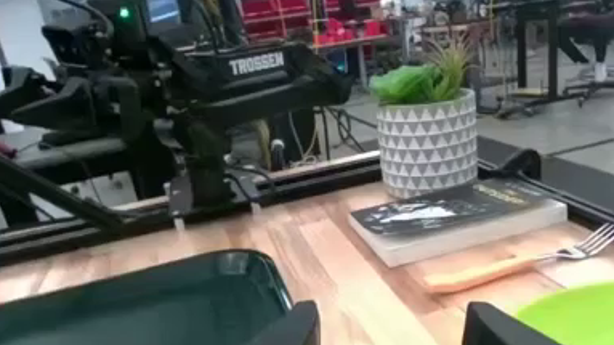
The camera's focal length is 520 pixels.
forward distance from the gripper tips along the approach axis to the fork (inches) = 13.1
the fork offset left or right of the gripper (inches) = 3.0 to the right
